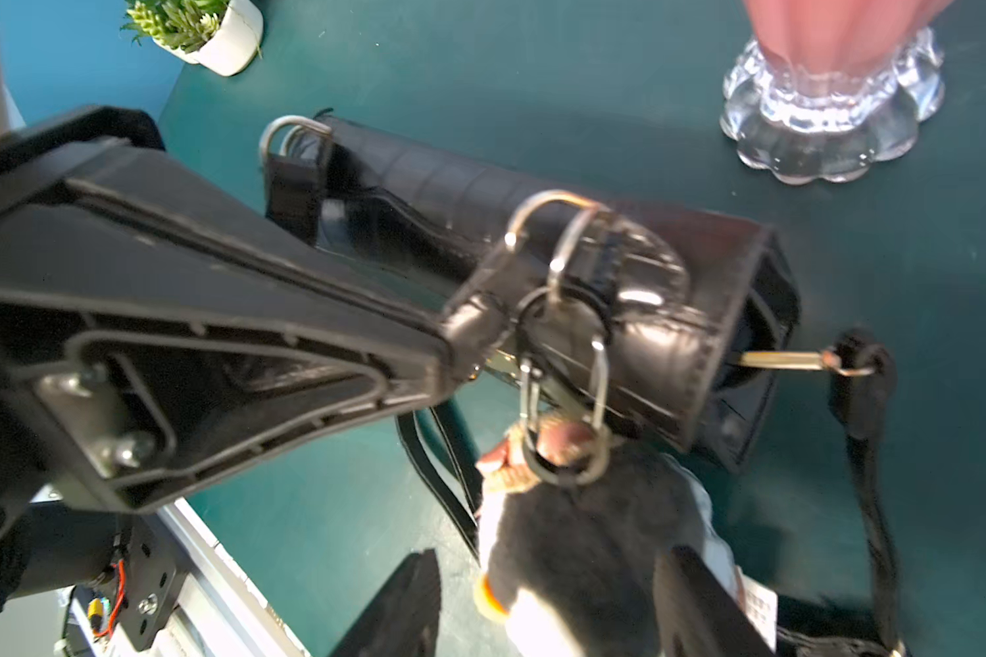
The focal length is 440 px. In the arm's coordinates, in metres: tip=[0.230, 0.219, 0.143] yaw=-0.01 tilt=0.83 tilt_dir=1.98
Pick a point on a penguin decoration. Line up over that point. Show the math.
Penguin decoration: pixel (583, 553)
Going straight down, the gripper lands at: (591, 577)
Gap right in the picture: about -0.002 m
Gap up in the picture: about 0.006 m
Picture right, in the arm's axes = (cos(yaw), sin(yaw)) = (cos(-0.01), sin(-0.01)) = (1.000, -0.010)
Picture up, in the arm's axes = (-sin(yaw), cos(yaw)) = (0.010, 1.000)
Move = gap right * picture right + gap up * picture up = -0.002 * (1.000, -0.010) + 0.006 * (0.010, 1.000) = (-0.002, 0.006) m
Target = tip + move = (0.230, 0.219) + (-0.002, 0.006) = (0.228, 0.225) m
Distance to move = sqrt((-0.002)^2 + 0.006^2) = 0.006 m
Lined up to begin with (within 0.02 m)? 0.006 < 0.02, so yes
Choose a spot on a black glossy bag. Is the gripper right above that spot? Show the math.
Black glossy bag: pixel (453, 183)
Going straight down, the gripper lands at: (591, 577)
Gap right in the picture: about -0.041 m
Gap up in the picture: about 0.114 m
Picture right, in the arm's axes = (cos(yaw), sin(yaw)) = (cos(-0.01), sin(-0.01)) = (1.000, -0.010)
Picture up, in the arm's axes = (-sin(yaw), cos(yaw)) = (0.010, 1.000)
Move = gap right * picture right + gap up * picture up = -0.041 * (1.000, -0.010) + 0.114 * (0.010, 1.000) = (-0.040, 0.114) m
Target = tip + move = (0.230, 0.219) + (-0.040, 0.114) = (0.190, 0.333) m
Distance to move = sqrt((-0.040)^2 + 0.114^2) = 0.121 m
Lined up (within 0.02 m)? 0.121 >= 0.02, so no
